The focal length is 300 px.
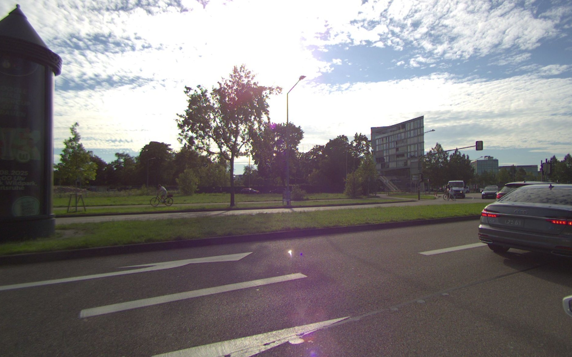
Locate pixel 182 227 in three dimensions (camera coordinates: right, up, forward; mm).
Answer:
(-2737, -1234, 7918)

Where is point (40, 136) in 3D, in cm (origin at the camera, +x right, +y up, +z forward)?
(-583, 97, 714)

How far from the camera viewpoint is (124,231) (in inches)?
275

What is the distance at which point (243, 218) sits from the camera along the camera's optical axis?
9.71 metres

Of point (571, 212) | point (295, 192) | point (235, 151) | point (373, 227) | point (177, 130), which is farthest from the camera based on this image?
point (295, 192)

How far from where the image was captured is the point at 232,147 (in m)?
23.3

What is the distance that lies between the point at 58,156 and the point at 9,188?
13.5 metres

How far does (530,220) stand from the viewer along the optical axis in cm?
520

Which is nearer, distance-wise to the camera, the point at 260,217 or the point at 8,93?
the point at 8,93

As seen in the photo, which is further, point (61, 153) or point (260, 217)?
point (61, 153)

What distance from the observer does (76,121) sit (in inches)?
732

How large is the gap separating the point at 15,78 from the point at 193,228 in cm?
507

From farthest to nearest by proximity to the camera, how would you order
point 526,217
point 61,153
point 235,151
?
point 235,151
point 61,153
point 526,217

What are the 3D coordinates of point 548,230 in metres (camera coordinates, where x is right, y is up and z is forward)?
(4.28, -0.82, 4.87)

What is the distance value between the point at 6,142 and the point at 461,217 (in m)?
14.7

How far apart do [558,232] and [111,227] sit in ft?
30.7

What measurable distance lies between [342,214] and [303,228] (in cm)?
298

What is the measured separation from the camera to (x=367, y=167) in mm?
47934

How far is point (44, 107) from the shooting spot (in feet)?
23.7

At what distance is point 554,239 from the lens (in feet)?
16.0

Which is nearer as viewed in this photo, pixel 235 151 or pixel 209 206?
pixel 209 206

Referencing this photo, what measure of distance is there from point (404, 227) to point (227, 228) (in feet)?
18.5

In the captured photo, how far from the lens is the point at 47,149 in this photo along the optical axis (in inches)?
285
